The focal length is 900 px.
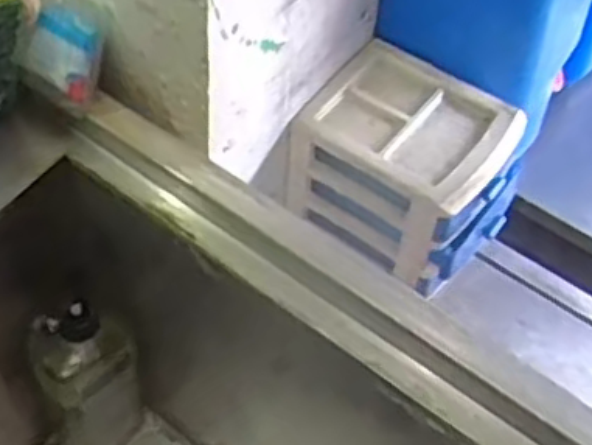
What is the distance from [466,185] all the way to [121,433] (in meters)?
0.452

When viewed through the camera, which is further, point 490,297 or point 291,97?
point 490,297

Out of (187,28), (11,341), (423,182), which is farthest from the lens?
(11,341)

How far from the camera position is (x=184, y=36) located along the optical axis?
0.610 meters

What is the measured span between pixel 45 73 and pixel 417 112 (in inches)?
13.40

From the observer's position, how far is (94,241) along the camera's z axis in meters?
0.768

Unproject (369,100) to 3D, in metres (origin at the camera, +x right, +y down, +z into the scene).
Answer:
(0.067, -0.113, 0.832)

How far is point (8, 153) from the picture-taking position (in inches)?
26.88

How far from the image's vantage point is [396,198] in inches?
31.54

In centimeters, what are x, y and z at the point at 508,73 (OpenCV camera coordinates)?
(20.3, -14.3, 87.8)

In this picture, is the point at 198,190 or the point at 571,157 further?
the point at 571,157

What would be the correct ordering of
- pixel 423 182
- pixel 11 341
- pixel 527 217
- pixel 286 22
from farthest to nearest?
pixel 527 217
pixel 11 341
pixel 423 182
pixel 286 22

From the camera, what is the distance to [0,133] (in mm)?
688

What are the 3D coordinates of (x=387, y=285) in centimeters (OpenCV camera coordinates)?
(6.0, 4.1, 60.0)

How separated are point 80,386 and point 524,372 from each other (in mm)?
406

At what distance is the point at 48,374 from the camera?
795 millimetres

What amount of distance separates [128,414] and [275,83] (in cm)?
40.8

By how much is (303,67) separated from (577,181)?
367 mm

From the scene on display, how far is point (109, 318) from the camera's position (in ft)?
2.728

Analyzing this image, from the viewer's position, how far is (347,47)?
2.782 ft

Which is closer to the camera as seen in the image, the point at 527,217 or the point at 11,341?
the point at 11,341

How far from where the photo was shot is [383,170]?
2.572 ft

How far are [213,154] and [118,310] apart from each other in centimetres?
21.3
